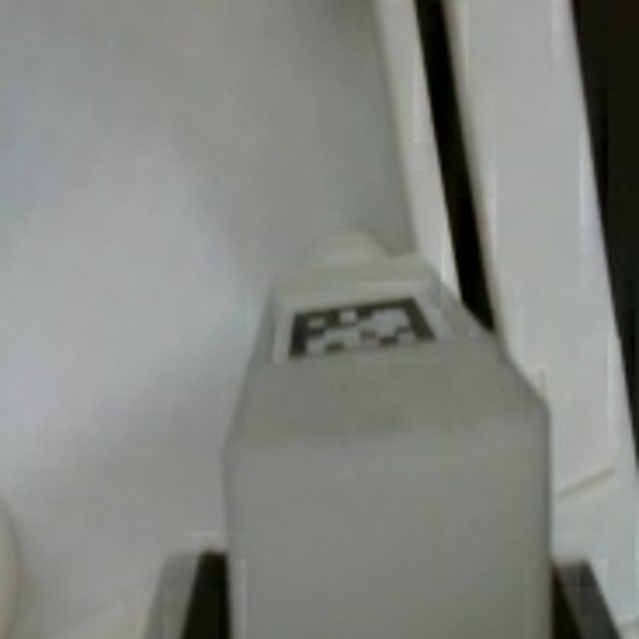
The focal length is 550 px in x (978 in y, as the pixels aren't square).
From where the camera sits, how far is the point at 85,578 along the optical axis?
0.16 meters

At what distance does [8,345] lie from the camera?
0.16 metres

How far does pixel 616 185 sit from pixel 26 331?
15.6 cm

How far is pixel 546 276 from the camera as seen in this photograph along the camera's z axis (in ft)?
0.36

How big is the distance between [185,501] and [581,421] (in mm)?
102

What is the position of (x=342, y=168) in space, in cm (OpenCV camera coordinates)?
(0.6, -2.1, 13.7)

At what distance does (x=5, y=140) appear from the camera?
15.1 cm

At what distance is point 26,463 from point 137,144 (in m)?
0.06

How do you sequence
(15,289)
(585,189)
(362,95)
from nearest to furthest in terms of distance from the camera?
1. (585,189)
2. (362,95)
3. (15,289)

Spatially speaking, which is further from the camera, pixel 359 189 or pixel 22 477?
pixel 22 477

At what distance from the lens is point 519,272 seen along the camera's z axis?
110 mm

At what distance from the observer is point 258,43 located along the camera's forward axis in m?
0.14

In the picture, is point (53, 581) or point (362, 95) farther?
point (53, 581)

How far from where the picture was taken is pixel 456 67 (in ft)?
0.35

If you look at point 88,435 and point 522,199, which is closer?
point 522,199

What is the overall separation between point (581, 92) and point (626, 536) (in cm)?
5.2

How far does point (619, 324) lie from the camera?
0.432 feet

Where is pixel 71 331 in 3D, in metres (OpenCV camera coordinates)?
(-0.069, 0.002, 0.155)

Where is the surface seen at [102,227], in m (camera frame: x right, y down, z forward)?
(-0.058, -0.014, 0.149)

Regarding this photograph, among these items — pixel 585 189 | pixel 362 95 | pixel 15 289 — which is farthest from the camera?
pixel 15 289

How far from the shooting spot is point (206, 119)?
0.463 ft
